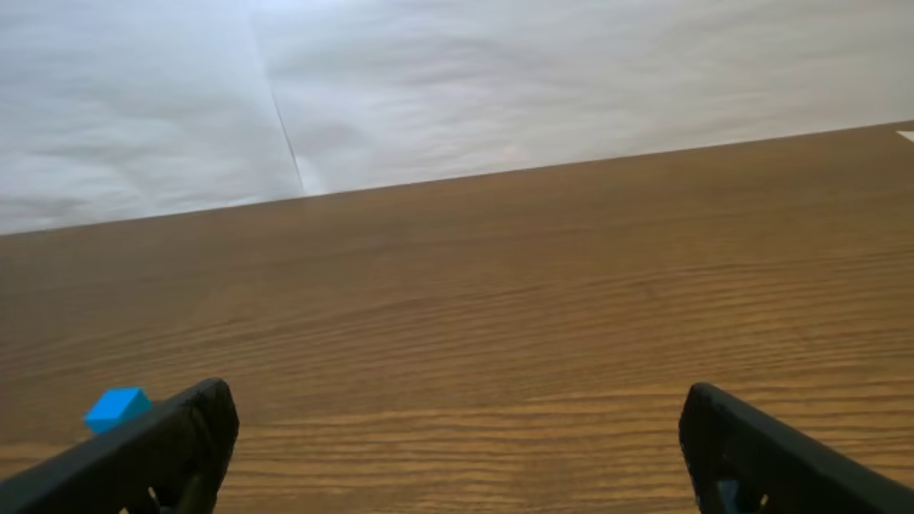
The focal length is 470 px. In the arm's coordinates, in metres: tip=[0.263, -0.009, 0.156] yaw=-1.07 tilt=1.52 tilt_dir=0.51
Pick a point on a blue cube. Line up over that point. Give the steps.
Blue cube: at (117, 409)
Spot straight below the gripper: below the image
Error right in the image ≈ -0.255 m
Error up in the image ≈ 0.146 m
Image right, in the arm's axes = (cos(yaw), sin(yaw)) = (cos(-1.07), sin(-1.07)) = (0.480, -0.877)
Image up, in the arm's axes = (-sin(yaw), cos(yaw)) = (0.877, 0.480)
Move = error right * image right + error up * image up = -0.255 * (0.480, -0.877) + 0.146 * (0.877, 0.480) = (0.006, 0.294) m
New position = tip + move = (0.263, -0.009) + (0.006, 0.294) = (0.269, 0.285) m
Distance to move = sqrt(0.006^2 + 0.294^2) = 0.294 m
Lined up before the move (within 0.02 m)? 0.294 >= 0.02, so no
